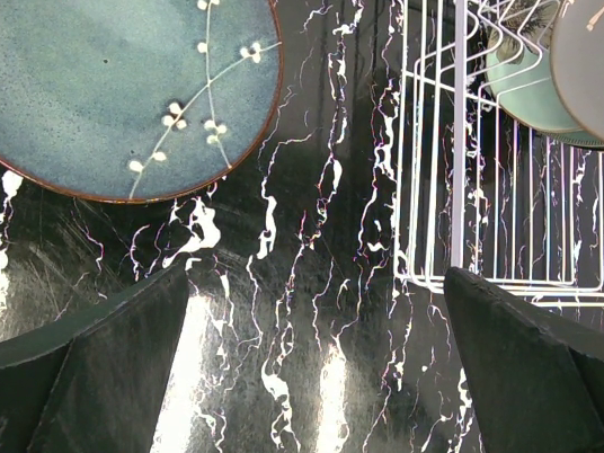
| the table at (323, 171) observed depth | 39.3 centimeters. |
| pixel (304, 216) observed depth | 38.1 centimeters. |
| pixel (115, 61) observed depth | 28.3 centimeters. |
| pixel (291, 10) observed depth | 38.7 centimeters. |
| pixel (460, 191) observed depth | 31.0 centimeters. |
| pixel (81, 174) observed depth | 26.3 centimeters. |
